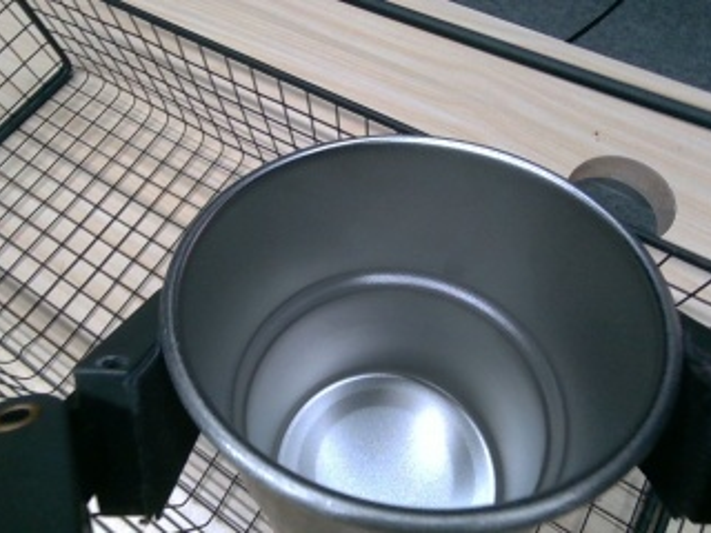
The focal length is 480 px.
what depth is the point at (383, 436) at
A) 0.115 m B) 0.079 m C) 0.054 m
A) 0.115 m
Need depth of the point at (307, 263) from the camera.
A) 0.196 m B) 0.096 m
B) 0.096 m
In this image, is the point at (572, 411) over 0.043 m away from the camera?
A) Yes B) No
A) Yes
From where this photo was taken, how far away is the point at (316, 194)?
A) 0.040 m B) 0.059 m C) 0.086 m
C) 0.086 m
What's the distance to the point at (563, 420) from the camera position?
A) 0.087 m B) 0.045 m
A) 0.087 m
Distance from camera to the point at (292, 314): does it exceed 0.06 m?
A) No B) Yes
B) Yes
